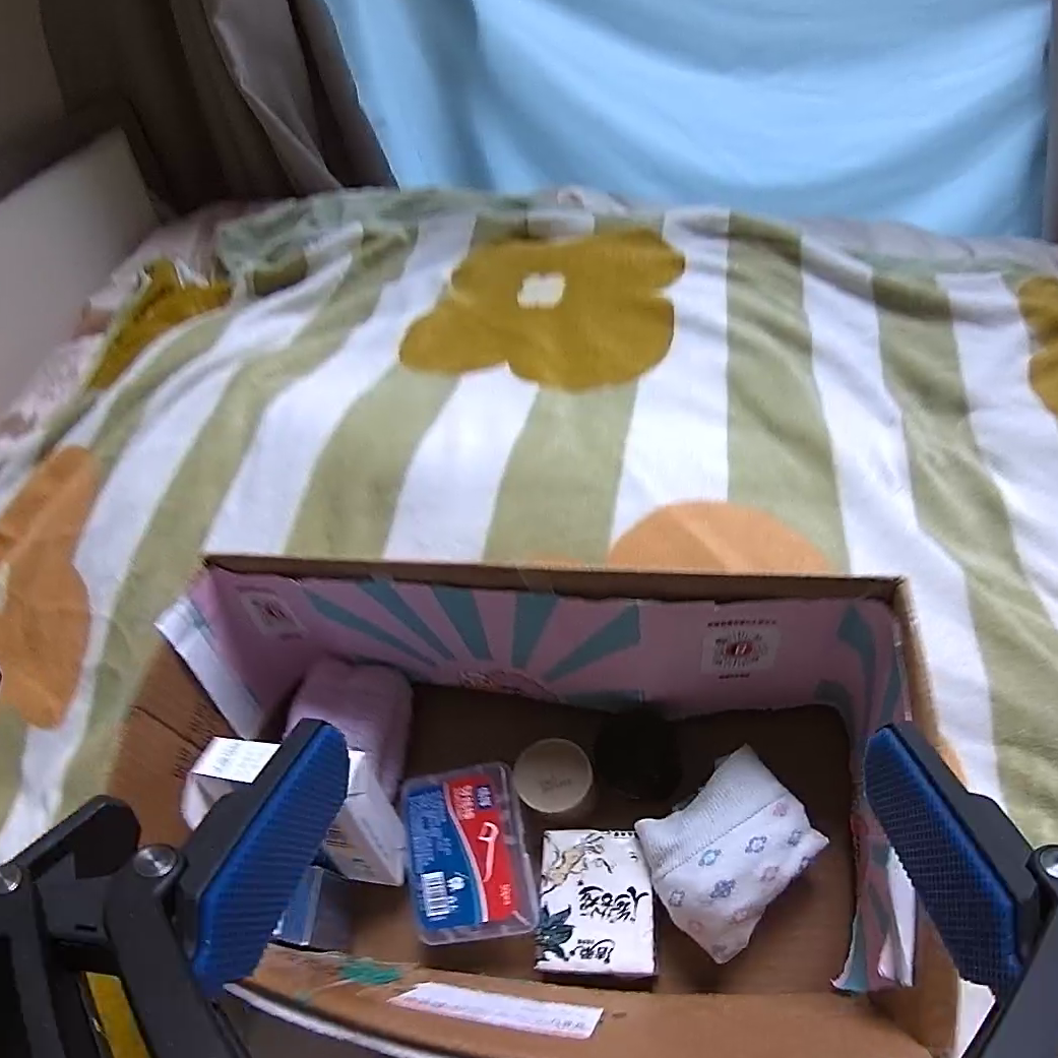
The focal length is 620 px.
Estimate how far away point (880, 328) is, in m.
0.500
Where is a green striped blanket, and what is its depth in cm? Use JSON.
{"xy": [703, 387], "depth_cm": 44.5}
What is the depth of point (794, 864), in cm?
21.0
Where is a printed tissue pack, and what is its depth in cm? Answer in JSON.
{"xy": [599, 900], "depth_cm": 22.3}
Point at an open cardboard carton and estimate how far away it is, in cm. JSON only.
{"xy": [551, 574], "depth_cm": 23.4}
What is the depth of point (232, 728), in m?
0.272
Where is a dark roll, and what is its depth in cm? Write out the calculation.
Pixel: (635, 753)
Edge pixels: (636, 709), (636, 800)
Apparent size = 800 - 709 = 91 px
True size: about 4.1 cm
Distance = focal length * true size / apparent size = 620 * 4.1 / 91 = 27.9 cm
